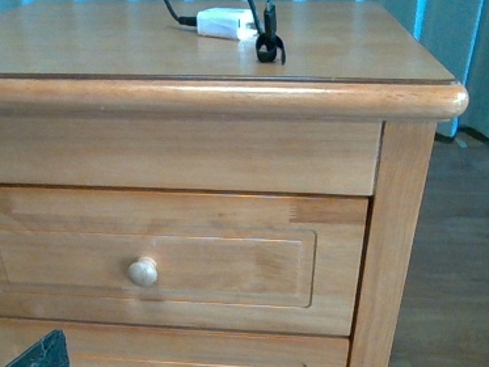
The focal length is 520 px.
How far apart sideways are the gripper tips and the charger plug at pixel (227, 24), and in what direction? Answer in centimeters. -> Maybe 1.2 centimeters left.
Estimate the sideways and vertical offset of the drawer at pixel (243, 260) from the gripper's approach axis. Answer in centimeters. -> It's 0.2 centimeters right and 18.0 centimeters down in the gripper's frame.
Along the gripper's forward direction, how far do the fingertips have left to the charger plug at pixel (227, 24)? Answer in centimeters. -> About 43.3 centimeters, forward only.
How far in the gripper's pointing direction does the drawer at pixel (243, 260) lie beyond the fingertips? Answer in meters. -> About 0.298 meters, forward only.
